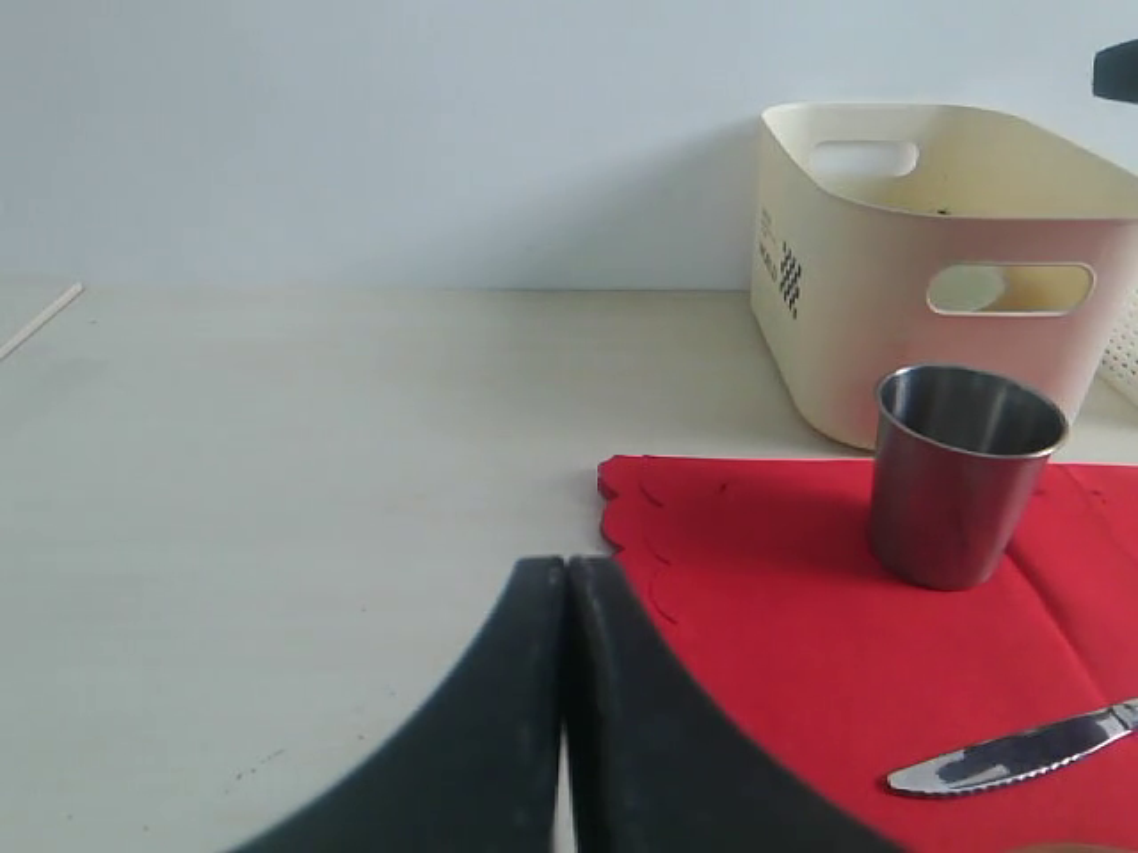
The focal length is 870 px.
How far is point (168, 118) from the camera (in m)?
0.591
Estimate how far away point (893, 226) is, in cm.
40.2
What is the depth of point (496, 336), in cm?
60.1
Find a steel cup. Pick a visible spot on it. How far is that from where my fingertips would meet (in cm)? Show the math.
Where the fingertips would meet: pixel (577, 620), depth ≈ 12.0 cm
Steel cup: pixel (961, 471), depth ≈ 34.5 cm
Forward = object depth - fingertip depth = 34.5 - 12.0 = 22.5 cm
Right of the fingertips ≈ 15.3 cm
Down from the fingertips ≈ 0.1 cm
Distance = √(forward² + right² + down²) = √(22.5² + 15.3² + 0.1²) = 27.2 cm
